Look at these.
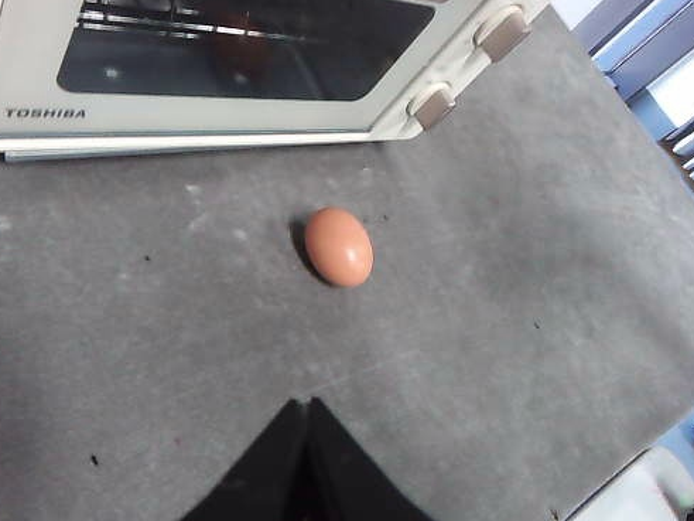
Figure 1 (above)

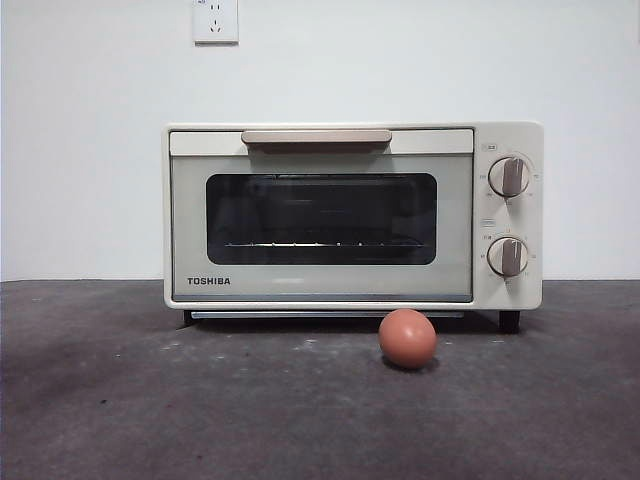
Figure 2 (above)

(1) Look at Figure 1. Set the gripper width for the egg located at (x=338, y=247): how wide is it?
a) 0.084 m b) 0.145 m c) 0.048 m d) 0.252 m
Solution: c
